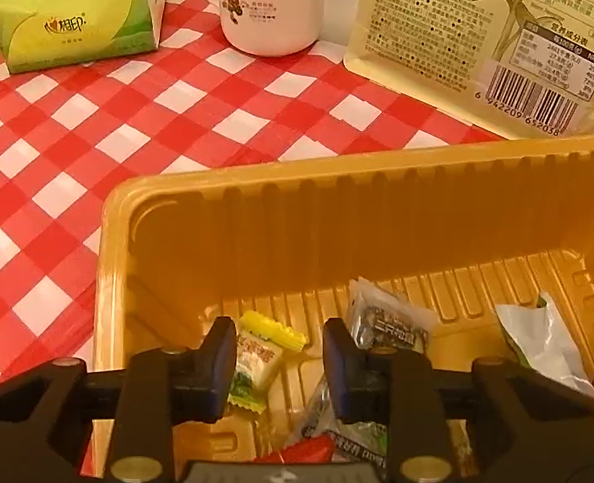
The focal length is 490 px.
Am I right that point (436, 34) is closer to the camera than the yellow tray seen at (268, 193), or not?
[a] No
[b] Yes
[a] No
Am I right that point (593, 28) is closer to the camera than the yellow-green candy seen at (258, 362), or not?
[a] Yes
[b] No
[b] No
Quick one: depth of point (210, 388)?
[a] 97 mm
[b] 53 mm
[a] 97 mm
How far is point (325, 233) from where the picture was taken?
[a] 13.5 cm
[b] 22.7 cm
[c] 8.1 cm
[b] 22.7 cm
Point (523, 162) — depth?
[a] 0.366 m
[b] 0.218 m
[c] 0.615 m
[b] 0.218 m
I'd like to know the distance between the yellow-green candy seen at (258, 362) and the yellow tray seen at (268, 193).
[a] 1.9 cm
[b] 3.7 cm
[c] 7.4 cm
[c] 7.4 cm
